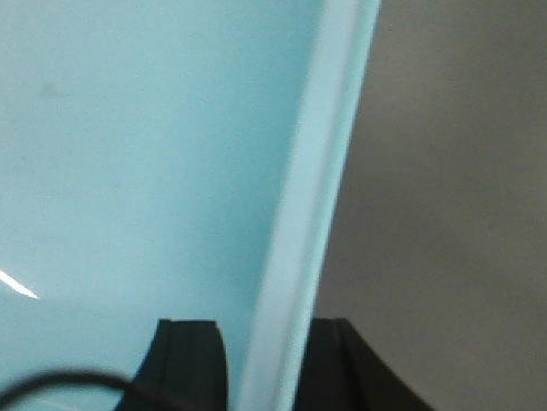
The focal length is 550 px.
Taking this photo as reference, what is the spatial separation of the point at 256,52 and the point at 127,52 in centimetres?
5.0

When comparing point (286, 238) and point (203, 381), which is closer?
point (203, 381)

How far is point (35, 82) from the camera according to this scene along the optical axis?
21.4 centimetres

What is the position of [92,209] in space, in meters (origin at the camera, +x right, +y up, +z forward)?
(-0.073, -0.002, 0.218)

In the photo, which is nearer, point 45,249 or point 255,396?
point 255,396

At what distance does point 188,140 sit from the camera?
0.219m

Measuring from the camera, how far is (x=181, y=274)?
222 mm

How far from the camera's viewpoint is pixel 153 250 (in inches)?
8.68

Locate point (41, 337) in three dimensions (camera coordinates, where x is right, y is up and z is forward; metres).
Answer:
(-0.094, -0.054, 0.220)

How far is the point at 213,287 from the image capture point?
22.2 cm

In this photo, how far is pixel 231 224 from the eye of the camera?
0.224 meters

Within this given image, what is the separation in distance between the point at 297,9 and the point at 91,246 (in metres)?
0.123

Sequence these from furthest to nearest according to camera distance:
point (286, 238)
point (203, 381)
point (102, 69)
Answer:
point (102, 69), point (286, 238), point (203, 381)

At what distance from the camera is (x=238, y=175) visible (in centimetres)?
22.5

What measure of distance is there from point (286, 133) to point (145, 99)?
5.8 cm

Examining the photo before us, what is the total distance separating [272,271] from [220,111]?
0.111 metres

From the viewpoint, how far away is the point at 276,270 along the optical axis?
0.120m

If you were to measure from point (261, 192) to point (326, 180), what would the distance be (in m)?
0.108

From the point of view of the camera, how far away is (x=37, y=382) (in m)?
0.230

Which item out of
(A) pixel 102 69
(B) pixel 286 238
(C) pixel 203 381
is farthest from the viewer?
(A) pixel 102 69

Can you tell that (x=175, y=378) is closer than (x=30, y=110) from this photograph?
Yes

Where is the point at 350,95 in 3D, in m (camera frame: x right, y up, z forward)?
(0.018, 0.025, 0.127)

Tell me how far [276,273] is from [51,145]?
139 mm
